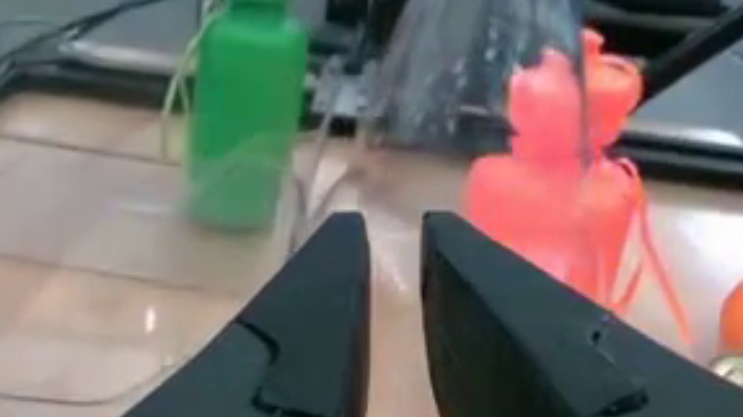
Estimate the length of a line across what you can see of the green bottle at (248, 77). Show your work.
Actual size ~ 6.8 cm
Opposite edges: (198, 71), (304, 84)
Size in the image = sqrt((304 - 198)**2 + (84 - 71)**2) = 107 px
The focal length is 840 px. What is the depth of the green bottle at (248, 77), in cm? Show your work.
Depth = focal length * actual size / size in the image = 840 * 6.8 / 107 = 53.4 cm
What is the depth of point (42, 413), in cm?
38.1
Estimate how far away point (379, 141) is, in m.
0.221
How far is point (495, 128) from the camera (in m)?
0.207
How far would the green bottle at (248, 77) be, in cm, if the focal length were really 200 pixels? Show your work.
Depth = focal length * actual size / size in the image = 200 * 6.8 / 107 = 12.7 cm
